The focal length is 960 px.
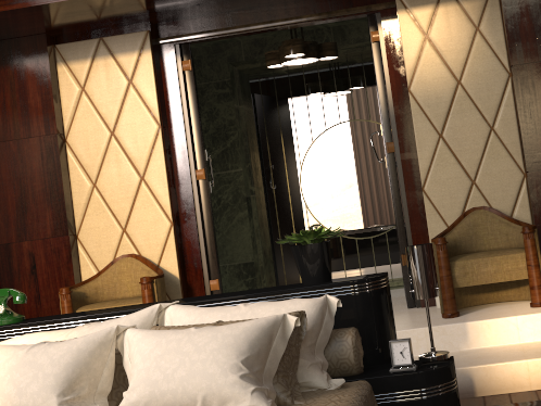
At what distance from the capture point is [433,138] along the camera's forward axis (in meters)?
5.52

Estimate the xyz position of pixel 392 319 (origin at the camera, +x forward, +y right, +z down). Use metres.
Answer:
(3.51, 0.45, 0.42)

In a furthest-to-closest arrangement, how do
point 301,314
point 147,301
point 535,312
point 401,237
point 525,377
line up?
point 401,237
point 147,301
point 535,312
point 525,377
point 301,314

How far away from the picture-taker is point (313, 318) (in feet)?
10.3

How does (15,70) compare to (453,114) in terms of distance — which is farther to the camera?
(15,70)

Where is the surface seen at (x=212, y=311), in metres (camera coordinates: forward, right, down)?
(3.25, -0.19, 0.36)

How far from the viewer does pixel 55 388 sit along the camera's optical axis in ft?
9.24

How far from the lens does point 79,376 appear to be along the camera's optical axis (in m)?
2.86

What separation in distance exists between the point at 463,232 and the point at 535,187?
0.48 m

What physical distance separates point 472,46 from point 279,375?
320 cm

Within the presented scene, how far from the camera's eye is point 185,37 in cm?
591

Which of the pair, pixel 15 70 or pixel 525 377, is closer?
pixel 525 377

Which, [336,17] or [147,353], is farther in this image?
[336,17]

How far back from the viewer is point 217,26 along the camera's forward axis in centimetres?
590

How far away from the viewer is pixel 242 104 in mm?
7505

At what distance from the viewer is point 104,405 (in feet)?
9.50

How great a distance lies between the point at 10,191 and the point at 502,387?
10.4 feet

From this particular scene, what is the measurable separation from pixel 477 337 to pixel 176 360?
94.1 inches

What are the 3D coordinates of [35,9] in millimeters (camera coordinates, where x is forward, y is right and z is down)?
(5260, -1259, -1044)

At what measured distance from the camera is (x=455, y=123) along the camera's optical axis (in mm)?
5487

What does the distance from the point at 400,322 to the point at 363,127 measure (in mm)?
2692

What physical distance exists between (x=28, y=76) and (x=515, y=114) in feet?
9.50

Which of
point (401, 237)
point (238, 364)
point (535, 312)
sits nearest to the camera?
point (238, 364)
